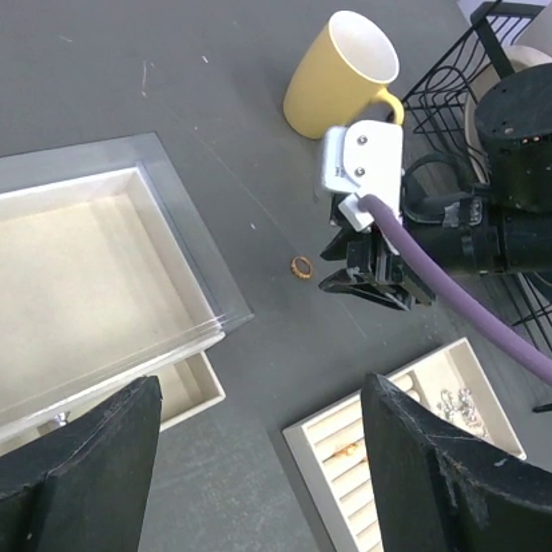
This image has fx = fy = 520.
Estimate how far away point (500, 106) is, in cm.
26.7
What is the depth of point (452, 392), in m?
0.522
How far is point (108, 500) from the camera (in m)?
0.103
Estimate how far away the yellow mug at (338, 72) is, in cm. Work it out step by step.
Real size ≈ 10.4 cm
Edges: (290, 81), (398, 62)
Size in pixels = √((398 − 290)² + (81 − 62)²) = 110 px
Distance from the camera = focal length × real size ÷ size in pixels = 520 × 10.4 ÷ 110 = 49.2 cm
